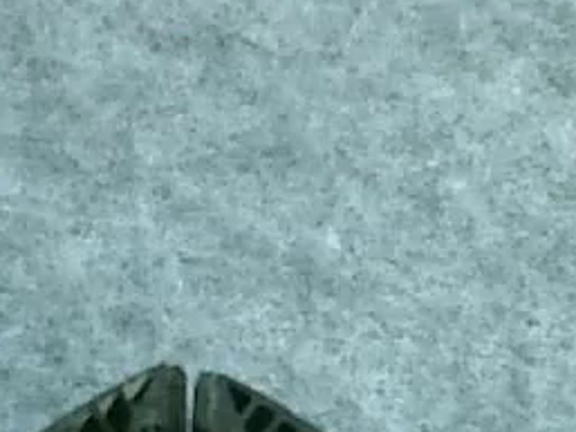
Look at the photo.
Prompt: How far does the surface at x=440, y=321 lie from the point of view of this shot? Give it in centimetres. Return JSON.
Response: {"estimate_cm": 16.6}

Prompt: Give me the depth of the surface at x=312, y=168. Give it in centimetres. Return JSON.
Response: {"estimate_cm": 16.9}

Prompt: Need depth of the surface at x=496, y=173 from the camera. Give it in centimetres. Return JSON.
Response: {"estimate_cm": 17.7}

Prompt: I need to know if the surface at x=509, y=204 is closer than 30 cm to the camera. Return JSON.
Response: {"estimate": true}

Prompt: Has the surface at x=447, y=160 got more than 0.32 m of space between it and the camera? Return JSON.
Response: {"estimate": false}

